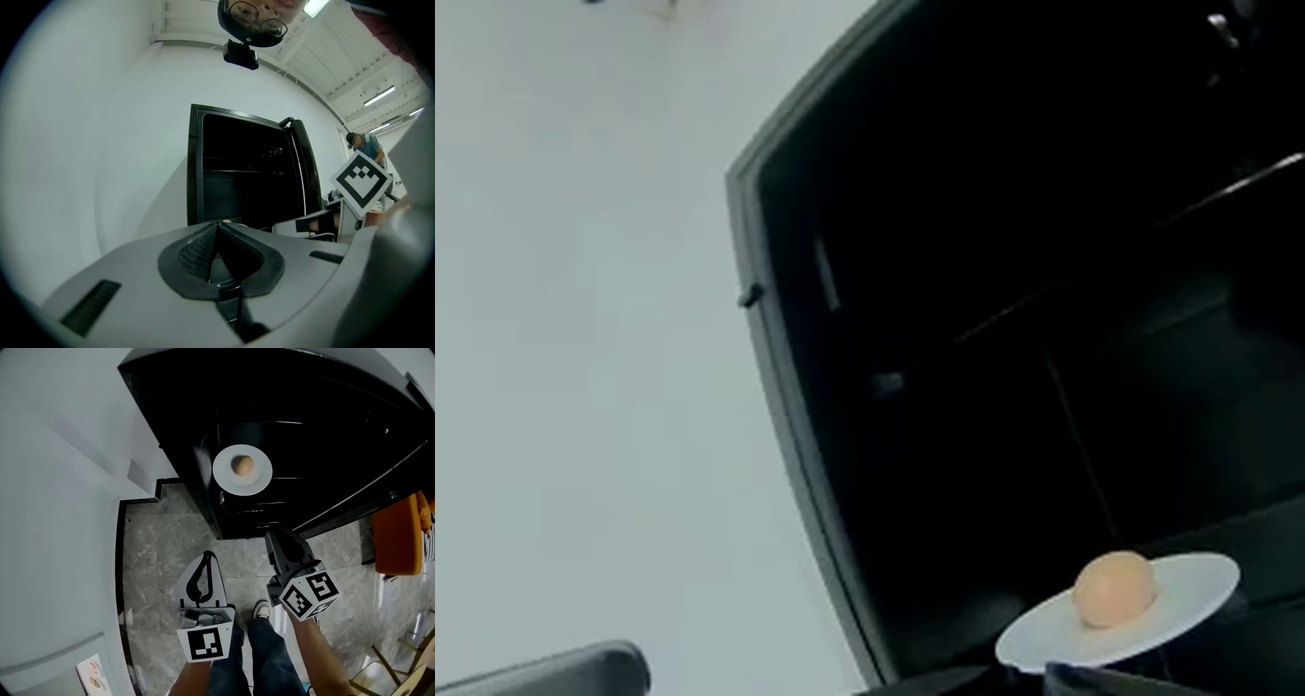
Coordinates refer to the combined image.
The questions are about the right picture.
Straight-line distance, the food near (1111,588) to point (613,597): 83.7 cm.
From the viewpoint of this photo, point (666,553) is 72.2 cm away.
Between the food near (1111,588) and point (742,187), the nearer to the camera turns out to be the food near (1111,588).
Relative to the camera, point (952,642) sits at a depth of 23.2 cm.
